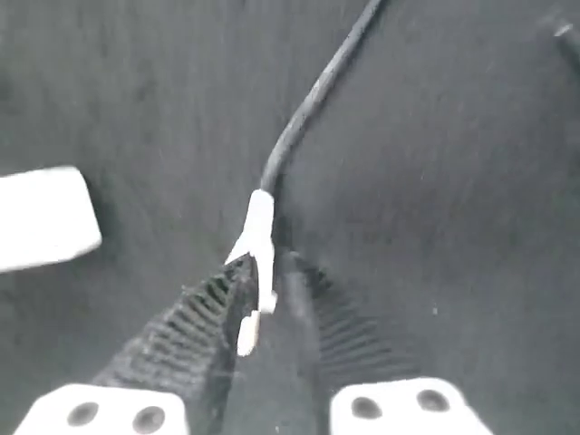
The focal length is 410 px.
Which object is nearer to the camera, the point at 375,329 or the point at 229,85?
the point at 375,329

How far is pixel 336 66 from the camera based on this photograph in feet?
0.484

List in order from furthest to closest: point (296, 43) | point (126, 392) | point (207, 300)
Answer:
point (296, 43)
point (207, 300)
point (126, 392)

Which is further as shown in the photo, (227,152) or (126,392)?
(227,152)

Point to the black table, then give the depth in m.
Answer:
[471,181], 0.151 m

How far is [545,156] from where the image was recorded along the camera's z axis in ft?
0.486

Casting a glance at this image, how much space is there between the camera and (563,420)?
0.527ft

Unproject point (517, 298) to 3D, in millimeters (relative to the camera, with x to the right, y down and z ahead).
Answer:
(87, 33, 155)

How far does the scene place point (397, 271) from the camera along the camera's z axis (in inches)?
6.16

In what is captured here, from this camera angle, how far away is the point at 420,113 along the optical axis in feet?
0.487

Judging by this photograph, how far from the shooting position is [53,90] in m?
0.154

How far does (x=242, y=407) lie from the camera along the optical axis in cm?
16.7

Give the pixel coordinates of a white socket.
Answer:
(41, 218)

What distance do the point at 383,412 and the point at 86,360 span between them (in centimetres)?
14.0

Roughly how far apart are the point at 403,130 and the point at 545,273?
2.95 inches

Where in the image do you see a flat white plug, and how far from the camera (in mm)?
[258,227], 141 mm

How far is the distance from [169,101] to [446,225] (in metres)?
0.112

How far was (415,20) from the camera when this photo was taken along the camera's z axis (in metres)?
0.144

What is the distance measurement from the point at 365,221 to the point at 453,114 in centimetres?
4.9

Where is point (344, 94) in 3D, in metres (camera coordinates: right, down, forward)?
(0.022, -0.042, 0.149)
